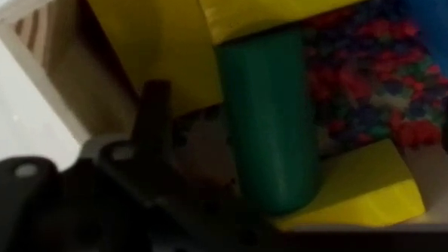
Width across the green block at (270,120), please. Answer in a sentence.
It's about 2.8 cm across.

Compute the depth of the green block at (270,120) in camera coordinates. Tell me briefly.
Close to 17.6 cm.

